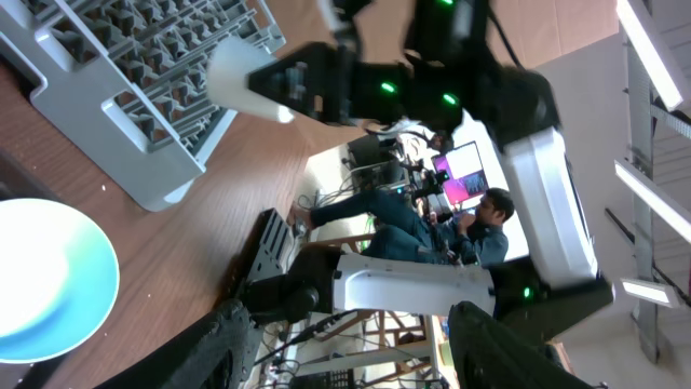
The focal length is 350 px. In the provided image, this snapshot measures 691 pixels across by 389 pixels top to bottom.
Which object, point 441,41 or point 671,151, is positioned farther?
point 671,151

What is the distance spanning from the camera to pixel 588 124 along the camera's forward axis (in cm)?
324.3

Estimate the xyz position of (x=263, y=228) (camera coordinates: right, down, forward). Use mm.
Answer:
(-146, 58, 613)

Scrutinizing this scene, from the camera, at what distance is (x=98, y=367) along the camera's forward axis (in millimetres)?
315

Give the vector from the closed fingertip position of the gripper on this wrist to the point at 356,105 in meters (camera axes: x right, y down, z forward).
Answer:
(0.009, -0.119, 0.236)

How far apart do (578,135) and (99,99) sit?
3.85 metres

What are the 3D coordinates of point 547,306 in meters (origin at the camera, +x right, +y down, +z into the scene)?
(0.217, 0.120, 0.378)

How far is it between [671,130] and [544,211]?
3732mm

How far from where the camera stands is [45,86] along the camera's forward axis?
32.1 centimetres

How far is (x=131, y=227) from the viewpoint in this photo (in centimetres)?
39.2

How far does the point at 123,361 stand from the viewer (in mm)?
336

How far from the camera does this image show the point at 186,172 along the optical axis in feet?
1.26

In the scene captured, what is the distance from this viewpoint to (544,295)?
381 mm

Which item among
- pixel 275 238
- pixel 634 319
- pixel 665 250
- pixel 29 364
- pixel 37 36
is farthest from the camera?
pixel 634 319

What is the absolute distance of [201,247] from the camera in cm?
48.2

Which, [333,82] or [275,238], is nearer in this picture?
[333,82]

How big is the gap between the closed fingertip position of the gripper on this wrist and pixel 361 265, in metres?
0.36

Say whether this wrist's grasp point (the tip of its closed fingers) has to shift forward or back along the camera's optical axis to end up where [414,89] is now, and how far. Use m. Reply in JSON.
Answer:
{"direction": "forward", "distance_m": 0.222}

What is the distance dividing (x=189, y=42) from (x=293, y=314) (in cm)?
45.5

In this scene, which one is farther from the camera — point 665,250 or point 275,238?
point 665,250

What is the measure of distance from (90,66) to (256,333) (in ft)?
1.22

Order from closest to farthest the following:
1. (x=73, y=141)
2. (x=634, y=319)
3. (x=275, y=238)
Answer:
(x=73, y=141)
(x=275, y=238)
(x=634, y=319)

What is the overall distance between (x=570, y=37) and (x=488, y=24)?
73.6 cm

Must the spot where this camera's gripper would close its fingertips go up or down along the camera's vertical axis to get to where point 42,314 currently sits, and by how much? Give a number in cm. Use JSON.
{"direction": "down", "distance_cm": 6.5}

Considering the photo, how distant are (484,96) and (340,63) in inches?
5.08

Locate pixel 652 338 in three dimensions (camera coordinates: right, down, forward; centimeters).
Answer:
(312.8, 147.1, 356.4)

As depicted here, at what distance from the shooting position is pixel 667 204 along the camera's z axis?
118.58 inches
